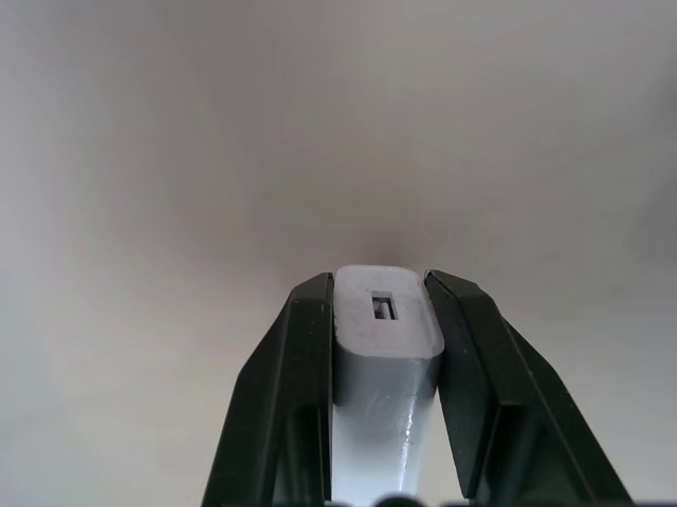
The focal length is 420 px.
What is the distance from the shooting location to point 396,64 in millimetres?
96

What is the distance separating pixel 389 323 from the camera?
0.081m

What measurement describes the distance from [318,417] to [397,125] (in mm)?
70

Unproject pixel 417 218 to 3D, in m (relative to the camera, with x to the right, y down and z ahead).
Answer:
(0.020, -0.009, 0.108)

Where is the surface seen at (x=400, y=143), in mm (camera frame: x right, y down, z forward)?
(15, -27, 102)

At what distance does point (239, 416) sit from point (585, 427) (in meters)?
0.050

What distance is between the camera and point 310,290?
8.3 centimetres

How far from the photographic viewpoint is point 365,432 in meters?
0.085

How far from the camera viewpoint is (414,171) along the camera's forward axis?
0.104 metres

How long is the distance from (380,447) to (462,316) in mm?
36

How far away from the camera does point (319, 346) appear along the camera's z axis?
0.066m

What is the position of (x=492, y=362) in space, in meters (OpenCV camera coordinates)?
(0.024, 0.017, 0.064)

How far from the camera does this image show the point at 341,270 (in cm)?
9.5

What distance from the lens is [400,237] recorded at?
4.36 inches

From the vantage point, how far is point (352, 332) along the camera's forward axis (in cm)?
7.9

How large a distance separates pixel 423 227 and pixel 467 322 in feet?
0.139
